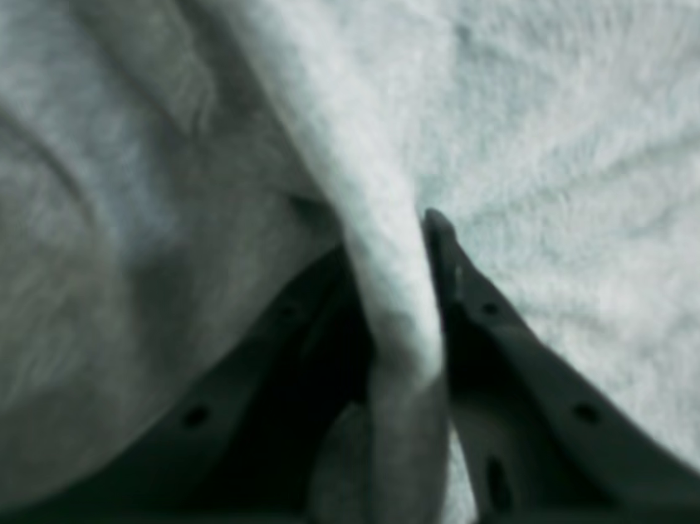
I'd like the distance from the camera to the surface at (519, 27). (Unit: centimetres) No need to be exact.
12 cm
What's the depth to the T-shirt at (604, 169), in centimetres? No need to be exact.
12 cm
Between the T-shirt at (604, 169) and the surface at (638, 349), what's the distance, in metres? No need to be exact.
0.05 m
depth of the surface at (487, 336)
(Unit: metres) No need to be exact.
0.08 m
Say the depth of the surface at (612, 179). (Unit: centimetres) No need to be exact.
12 cm
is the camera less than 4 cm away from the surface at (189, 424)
no
